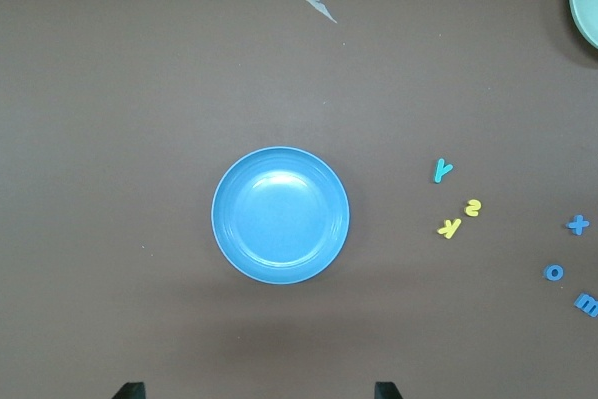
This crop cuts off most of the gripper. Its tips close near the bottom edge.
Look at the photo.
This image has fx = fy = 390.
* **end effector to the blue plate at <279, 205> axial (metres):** 0.414
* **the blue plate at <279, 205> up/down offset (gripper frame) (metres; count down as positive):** -0.083
